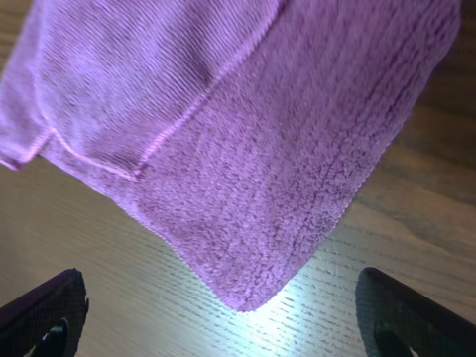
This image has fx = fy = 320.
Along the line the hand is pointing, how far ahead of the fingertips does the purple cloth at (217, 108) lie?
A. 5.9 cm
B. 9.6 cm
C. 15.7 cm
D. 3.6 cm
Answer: B.
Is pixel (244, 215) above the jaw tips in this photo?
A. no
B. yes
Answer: B.
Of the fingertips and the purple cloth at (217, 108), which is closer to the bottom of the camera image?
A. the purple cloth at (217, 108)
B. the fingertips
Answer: B.
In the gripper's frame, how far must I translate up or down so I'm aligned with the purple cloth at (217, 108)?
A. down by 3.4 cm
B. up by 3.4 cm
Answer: B.
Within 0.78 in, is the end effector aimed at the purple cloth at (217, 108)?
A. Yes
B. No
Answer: B.
